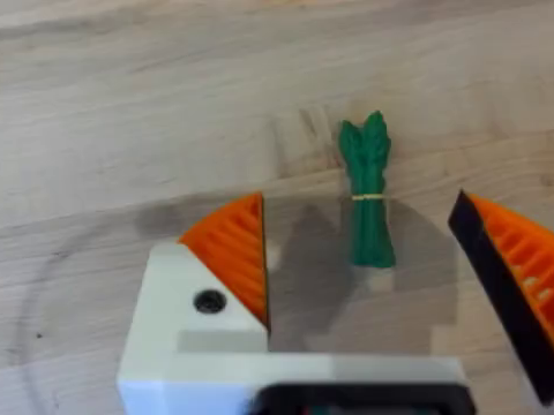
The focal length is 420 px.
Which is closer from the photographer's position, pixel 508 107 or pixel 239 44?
pixel 239 44

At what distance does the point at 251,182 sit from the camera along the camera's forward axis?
20.8 cm

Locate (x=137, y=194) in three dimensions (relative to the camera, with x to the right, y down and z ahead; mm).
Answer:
(-66, -6, 197)

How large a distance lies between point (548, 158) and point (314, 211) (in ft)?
0.46

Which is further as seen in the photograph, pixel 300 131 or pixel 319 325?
pixel 319 325

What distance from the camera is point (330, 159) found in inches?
8.42

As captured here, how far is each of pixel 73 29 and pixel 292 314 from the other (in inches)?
6.86

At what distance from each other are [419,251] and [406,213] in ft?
0.07

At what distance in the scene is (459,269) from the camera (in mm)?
248

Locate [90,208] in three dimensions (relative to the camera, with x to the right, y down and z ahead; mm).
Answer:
(-88, 0, 195)

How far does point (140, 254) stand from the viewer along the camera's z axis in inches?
8.10

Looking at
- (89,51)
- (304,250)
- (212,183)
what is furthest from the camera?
(304,250)

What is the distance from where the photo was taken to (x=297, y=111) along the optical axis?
0.667 ft

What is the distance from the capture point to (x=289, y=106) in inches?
7.93

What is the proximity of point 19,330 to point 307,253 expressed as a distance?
15.5 cm

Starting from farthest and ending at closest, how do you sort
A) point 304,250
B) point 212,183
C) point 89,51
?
point 304,250, point 212,183, point 89,51

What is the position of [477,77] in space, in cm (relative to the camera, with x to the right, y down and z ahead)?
(10.1, -6.6, 21.8)

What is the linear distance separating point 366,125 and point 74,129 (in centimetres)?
13.3

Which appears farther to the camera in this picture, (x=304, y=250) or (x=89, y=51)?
(x=304, y=250)

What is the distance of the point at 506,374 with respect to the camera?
25.3cm

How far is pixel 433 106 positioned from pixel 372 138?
42 mm

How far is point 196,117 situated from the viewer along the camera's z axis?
0.632 feet

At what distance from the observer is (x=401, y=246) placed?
23.8 centimetres
